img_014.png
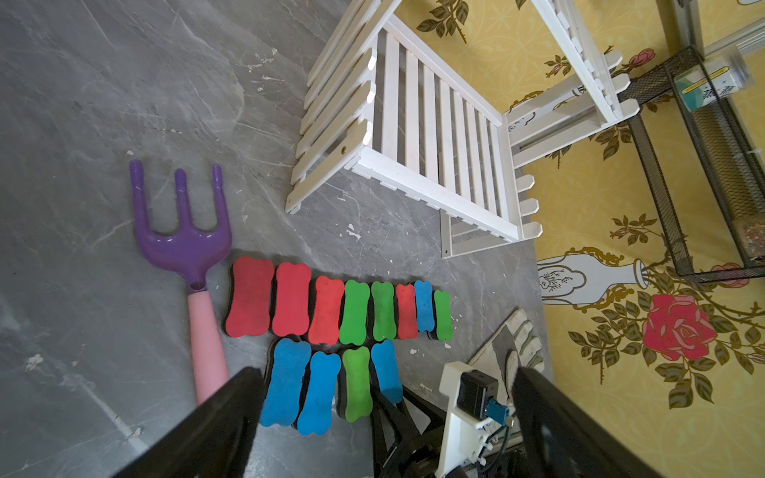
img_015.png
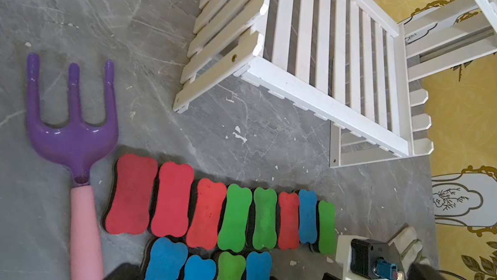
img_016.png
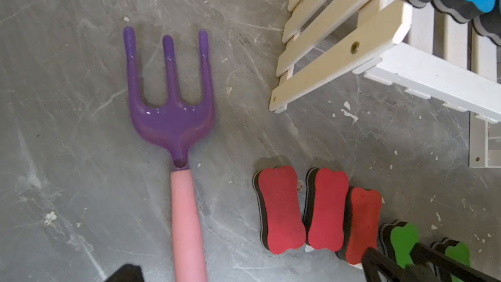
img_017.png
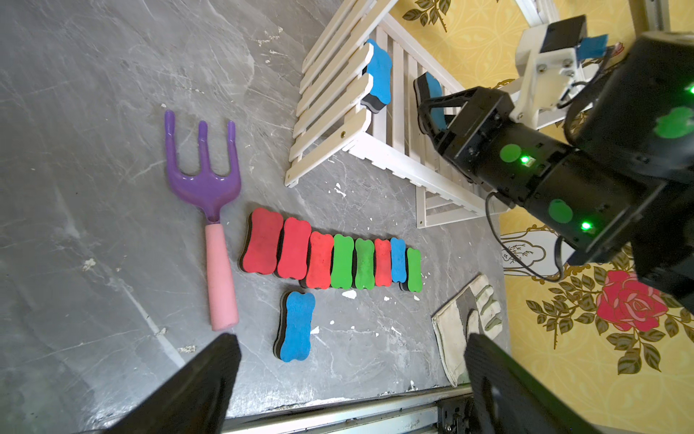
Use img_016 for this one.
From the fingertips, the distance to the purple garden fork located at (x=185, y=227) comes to 14.5 centimeters.
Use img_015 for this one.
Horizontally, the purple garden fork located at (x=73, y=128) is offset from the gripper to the left.
